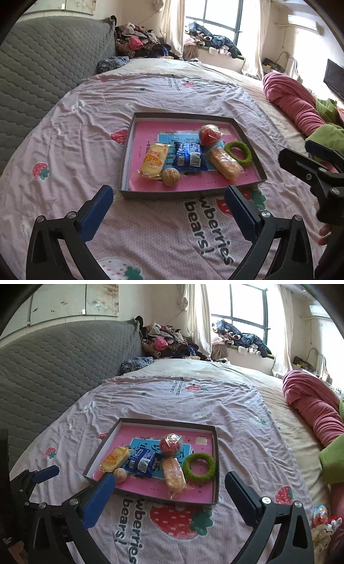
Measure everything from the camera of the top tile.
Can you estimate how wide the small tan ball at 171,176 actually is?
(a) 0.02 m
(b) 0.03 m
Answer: b
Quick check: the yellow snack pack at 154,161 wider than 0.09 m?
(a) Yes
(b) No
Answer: b
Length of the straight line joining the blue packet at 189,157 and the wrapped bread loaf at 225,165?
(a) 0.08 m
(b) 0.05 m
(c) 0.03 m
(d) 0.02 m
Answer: a
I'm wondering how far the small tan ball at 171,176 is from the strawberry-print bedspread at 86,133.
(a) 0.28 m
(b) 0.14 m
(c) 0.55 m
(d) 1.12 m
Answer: a
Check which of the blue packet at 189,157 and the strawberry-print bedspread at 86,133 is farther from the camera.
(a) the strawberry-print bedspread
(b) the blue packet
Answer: a
